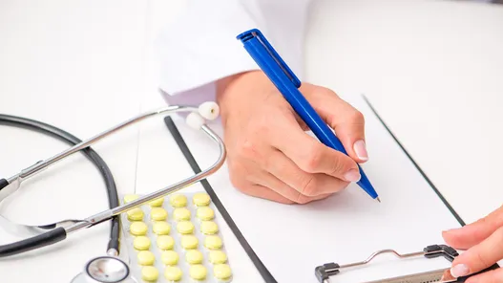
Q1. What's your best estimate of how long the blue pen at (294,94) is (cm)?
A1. That's around 15.2 centimetres.

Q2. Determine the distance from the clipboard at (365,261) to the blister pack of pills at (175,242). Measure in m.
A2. Somewhere around 0.129 metres.

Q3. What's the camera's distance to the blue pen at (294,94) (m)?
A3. About 0.724 metres from the camera.

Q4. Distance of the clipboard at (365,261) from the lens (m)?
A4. It's about 0.690 metres away.

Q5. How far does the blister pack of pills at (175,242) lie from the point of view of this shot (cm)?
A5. Approximately 68.8 centimetres.

